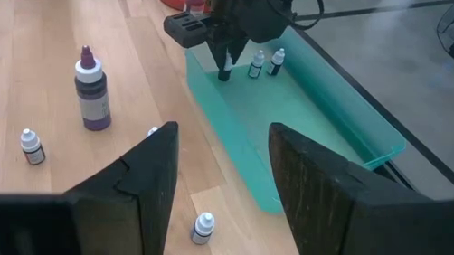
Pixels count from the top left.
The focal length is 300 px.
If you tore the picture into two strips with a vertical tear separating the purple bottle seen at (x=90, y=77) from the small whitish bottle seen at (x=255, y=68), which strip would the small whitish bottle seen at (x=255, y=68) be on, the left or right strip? right
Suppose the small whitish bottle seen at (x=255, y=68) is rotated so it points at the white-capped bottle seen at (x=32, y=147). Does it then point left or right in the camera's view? left
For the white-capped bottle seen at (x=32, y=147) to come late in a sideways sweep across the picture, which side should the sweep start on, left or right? right
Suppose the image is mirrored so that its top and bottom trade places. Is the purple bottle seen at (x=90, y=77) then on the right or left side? left
